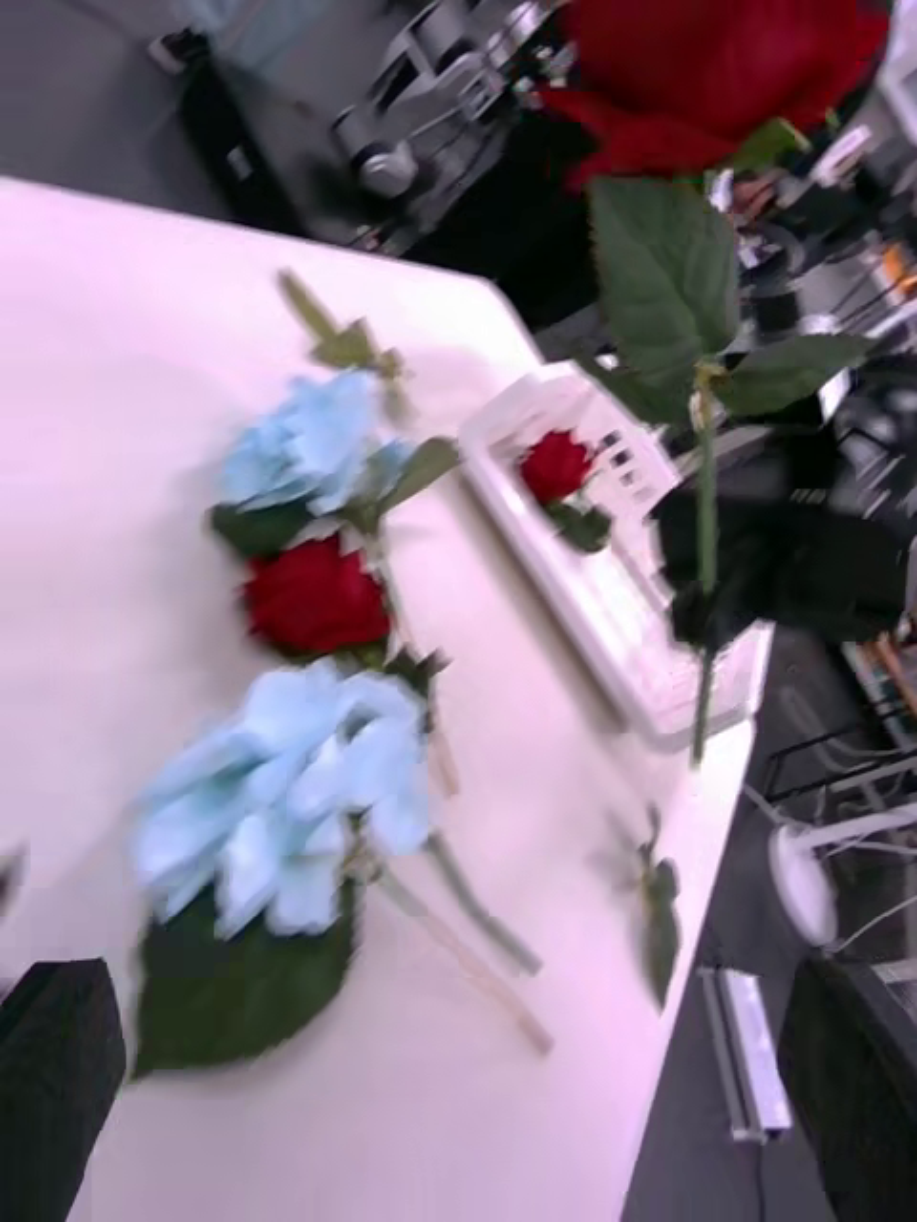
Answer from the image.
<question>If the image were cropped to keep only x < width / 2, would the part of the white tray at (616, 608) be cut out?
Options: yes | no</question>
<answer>yes</answer>
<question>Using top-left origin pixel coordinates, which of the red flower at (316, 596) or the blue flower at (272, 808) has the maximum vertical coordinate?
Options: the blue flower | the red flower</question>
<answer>the blue flower</answer>
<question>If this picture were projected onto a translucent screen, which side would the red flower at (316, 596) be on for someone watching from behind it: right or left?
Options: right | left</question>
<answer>right</answer>
